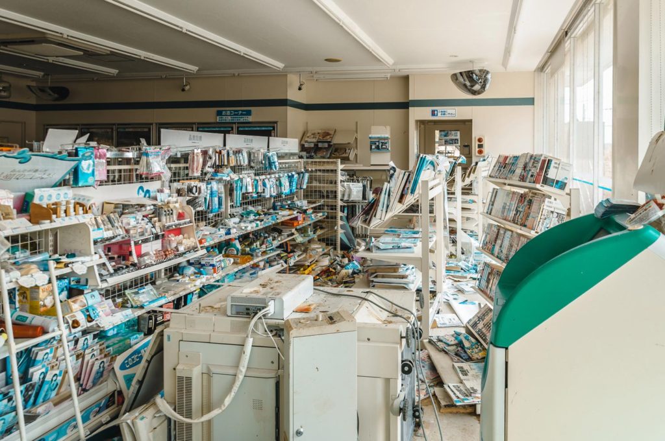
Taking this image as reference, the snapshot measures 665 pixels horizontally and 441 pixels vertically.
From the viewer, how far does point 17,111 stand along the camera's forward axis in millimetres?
11070

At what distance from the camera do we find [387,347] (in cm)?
179

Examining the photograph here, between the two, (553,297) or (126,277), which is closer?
(553,297)

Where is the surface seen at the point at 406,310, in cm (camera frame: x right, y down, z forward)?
(30, 37, 209)

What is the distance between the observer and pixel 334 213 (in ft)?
29.8

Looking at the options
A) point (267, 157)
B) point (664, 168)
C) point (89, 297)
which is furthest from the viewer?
point (267, 157)

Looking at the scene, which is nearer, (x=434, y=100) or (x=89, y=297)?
(x=89, y=297)

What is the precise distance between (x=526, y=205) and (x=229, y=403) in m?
3.29

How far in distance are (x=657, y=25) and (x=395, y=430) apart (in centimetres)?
283

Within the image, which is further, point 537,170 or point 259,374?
point 537,170

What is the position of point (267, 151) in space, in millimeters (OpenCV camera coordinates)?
(-867, -919, 6801)

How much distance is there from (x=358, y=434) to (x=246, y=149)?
483cm

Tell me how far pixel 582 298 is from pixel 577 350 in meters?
0.12

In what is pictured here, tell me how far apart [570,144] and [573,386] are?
5657mm

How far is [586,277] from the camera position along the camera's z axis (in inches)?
46.5

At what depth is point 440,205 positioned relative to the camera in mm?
5465

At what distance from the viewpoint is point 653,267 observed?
3.69 feet

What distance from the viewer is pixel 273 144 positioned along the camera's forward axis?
7648 mm

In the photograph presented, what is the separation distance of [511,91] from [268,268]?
21.5ft

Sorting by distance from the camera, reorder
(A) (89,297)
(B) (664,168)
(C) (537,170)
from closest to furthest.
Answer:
1. (B) (664,168)
2. (A) (89,297)
3. (C) (537,170)

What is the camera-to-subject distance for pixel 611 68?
14.7ft

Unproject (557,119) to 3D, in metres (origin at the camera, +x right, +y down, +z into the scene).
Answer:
(3.37, -1.51, 7.67)

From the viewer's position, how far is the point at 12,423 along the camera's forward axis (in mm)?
2666
